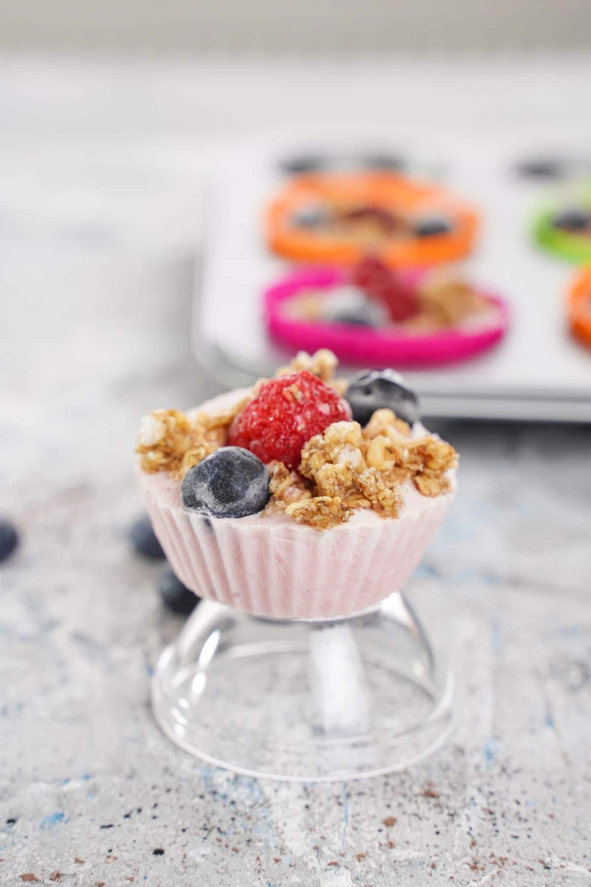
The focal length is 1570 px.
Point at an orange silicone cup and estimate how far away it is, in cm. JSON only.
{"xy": [373, 197], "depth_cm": 60.3}
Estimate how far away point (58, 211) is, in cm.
66.2
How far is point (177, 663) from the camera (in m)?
0.349
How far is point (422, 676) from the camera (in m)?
0.349
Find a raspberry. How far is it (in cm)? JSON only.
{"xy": [287, 417], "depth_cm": 31.4}
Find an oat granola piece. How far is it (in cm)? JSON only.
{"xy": [181, 438], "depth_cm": 32.2}
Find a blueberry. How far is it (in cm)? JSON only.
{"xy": [227, 484], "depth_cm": 30.4}
